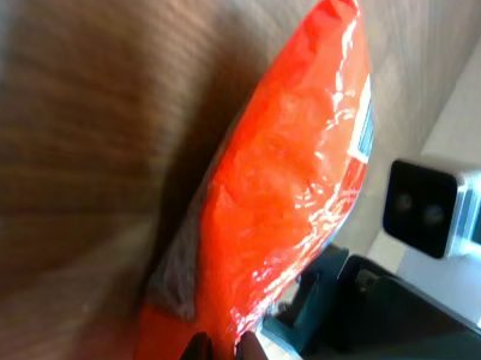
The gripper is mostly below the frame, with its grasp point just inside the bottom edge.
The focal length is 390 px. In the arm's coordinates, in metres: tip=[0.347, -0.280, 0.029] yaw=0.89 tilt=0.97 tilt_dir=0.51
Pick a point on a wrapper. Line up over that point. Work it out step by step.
Wrapper: at (271, 204)
Going straight down, the gripper lands at: (106, 267)
Gap right in the picture ≈ 0.026 m
Gap up in the picture ≈ 0.026 m
Picture right, in the arm's axes = (cos(yaw), sin(yaw)) = (cos(0.89), sin(0.89)) = (0.629, 0.777)
Picture up, in the arm's axes = (-sin(yaw), cos(yaw)) = (-0.777, 0.629)
Move = gap right * picture right + gap up * picture up = 0.026 * (0.629, 0.777) + 0.026 * (-0.777, 0.629) = (-0.004, 0.037) m
New position = tip + move = (0.347, -0.280) + (-0.004, 0.037) = (0.343, -0.243) m
Distance to move = sqrt((-0.004)^2 + 0.037^2) = 0.037 m
Lined up to begin with (within 0.02 m)? 0.037 >= 0.02, so no
